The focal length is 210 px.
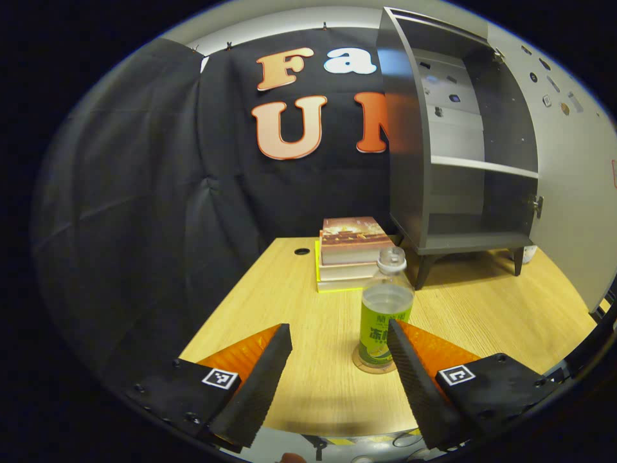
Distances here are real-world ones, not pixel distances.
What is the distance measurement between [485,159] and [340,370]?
85.1cm

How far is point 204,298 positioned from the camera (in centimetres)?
79.0

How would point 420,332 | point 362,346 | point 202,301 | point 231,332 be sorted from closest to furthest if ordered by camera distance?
point 420,332 → point 362,346 → point 231,332 → point 202,301

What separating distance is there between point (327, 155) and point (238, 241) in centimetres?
61.8

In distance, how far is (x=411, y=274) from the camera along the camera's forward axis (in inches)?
19.34

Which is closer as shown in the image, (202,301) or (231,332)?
(231,332)

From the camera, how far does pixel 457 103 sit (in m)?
0.45

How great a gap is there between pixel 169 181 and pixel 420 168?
0.85 meters

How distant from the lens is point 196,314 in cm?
74.0

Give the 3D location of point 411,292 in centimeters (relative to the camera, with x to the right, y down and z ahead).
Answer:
(10.9, 7.5, 19.3)

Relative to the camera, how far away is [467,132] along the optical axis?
48.0 cm

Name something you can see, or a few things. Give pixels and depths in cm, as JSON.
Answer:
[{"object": "wooden tabletop", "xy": [491, 308], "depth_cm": 27.9}]

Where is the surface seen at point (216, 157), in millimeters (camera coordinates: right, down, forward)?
(-436, -384, 828)

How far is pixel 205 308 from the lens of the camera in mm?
790

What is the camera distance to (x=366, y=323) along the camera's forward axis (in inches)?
8.34

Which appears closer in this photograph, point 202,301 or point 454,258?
point 454,258

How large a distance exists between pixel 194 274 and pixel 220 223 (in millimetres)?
299

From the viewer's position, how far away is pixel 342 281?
474mm
